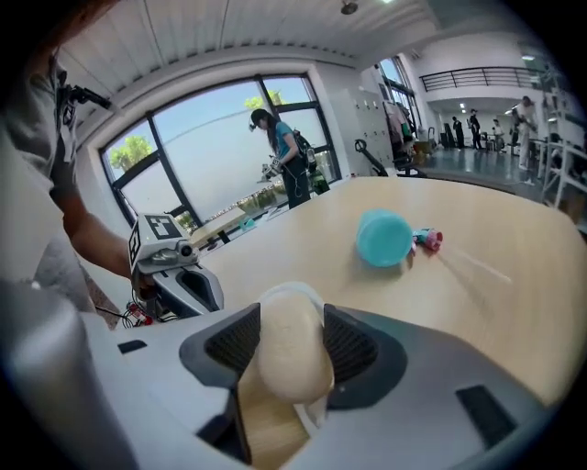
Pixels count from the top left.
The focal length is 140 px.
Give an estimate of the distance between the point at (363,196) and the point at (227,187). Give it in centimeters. Around 192 cm
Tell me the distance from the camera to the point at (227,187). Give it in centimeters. Around 185 cm
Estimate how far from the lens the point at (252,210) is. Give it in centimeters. Around 214 cm
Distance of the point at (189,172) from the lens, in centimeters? Around 154 cm
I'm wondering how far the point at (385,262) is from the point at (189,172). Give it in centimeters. Around 226 cm
